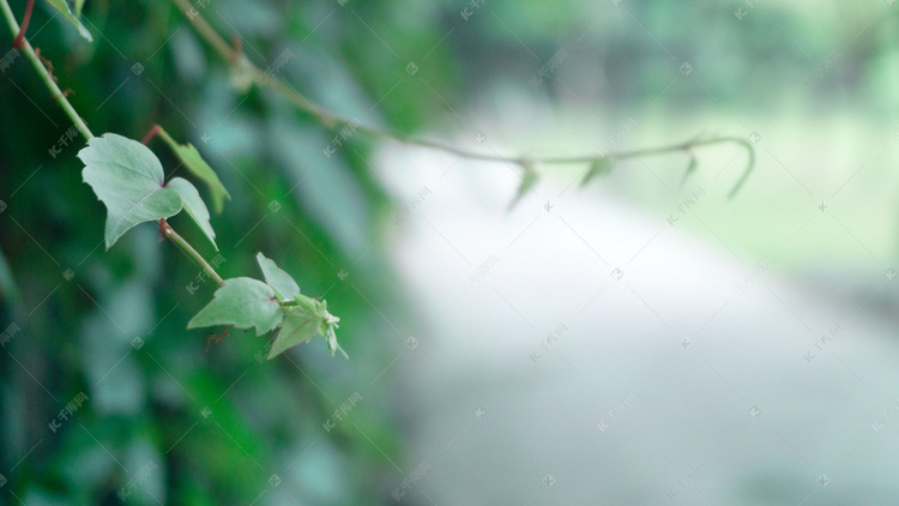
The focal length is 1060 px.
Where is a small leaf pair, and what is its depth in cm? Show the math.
Location: (270, 309)
Opposite edges: (213, 297), (337, 325)
Size in the image = √((337 - 213)² + (325 - 297)²) = 127 px
Real size ≈ 4.4 cm
Depth = focal length · real size / size in the image = 1060 · 4.4 / 127 = 36.7 cm
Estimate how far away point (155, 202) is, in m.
0.367
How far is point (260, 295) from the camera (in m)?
0.367
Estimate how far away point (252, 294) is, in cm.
36.5
